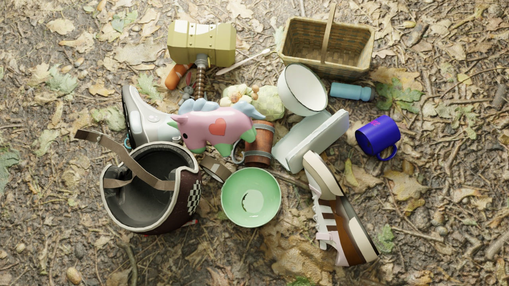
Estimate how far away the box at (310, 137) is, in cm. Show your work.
Edge pixels: (280, 163), (344, 109)
True size ~ 22.0 cm
Size in pixels = sqrt((344 - 280)**2 + (163 - 109)**2) = 84 px
Focal length ~ 360 px
Depth = focal length * true size / size in pixels = 360 * 22.0 / 84 = 94.3 cm
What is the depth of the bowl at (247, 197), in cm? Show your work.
Edge pixels: (220, 197), (281, 197)
True size ~ 15.4 cm
Size in pixels = 281 - 220 = 61 px
Depth = focal length * true size / size in pixels = 360 * 15.4 / 61 = 90.9 cm
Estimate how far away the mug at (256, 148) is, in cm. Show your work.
Edge pixels: (254, 120), (253, 167)
True size ~ 12.5 cm
Size in pixels = sqrt((254 - 253)**2 + (167 - 120)**2) = 47 px
Depth = focal length * true size / size in pixels = 360 * 12.5 / 47 = 95.7 cm
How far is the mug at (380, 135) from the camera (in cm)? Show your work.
Edge pixels: (361, 149), (398, 127)
True size ~ 11.3 cm
Size in pixels = sqrt((398 - 361)**2 + (149 - 127)**2) = 43 px
Depth = focal length * true size / size in pixels = 360 * 11.3 / 43 = 94.6 cm
